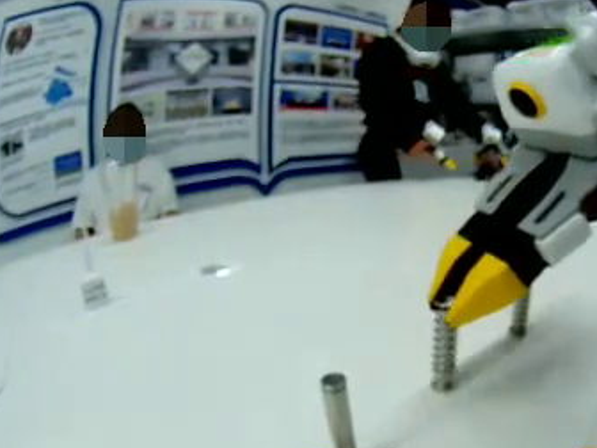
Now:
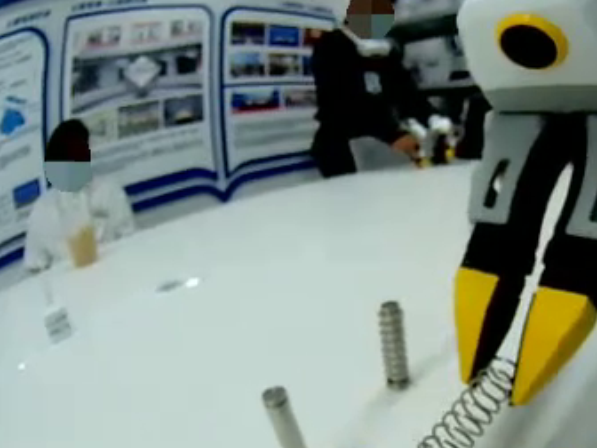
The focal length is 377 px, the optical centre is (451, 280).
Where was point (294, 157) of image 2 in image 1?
[338, 158]
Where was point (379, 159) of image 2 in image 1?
[425, 168]
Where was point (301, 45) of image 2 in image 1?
[352, 48]
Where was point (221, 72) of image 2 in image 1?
[272, 67]
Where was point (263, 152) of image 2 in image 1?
[309, 150]
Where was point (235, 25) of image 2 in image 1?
[289, 23]
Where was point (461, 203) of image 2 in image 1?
hidden
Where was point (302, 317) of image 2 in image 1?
[348, 313]
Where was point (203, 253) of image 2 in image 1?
[247, 242]
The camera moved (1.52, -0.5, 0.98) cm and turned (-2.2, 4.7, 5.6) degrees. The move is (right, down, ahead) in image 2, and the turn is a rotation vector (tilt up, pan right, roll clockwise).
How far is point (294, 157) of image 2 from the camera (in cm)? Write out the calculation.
In image 1: (338, 158)
Lens distortion: too large to triangulate
Depth by eye ≈ 239.4 cm
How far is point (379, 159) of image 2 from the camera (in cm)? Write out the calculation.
In image 1: (425, 168)
Lens distortion: too large to triangulate
Depth by eye ≈ 146.4 cm
